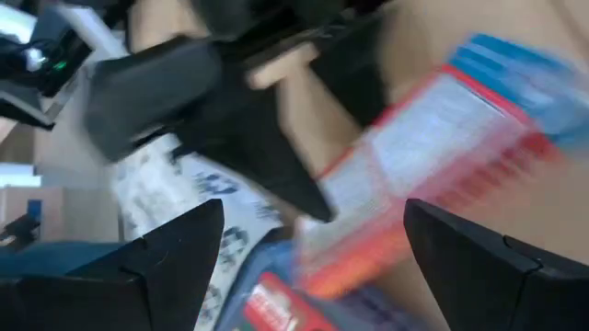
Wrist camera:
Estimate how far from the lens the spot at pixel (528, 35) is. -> Approximately 0.146 m
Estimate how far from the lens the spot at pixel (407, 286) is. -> Approximately 0.165 m
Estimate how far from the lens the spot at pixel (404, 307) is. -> Approximately 0.164 m
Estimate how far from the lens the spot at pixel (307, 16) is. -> Approximately 0.147 m
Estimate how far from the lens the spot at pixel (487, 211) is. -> Approximately 0.148 m
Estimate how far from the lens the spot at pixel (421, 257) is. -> Approximately 0.096 m
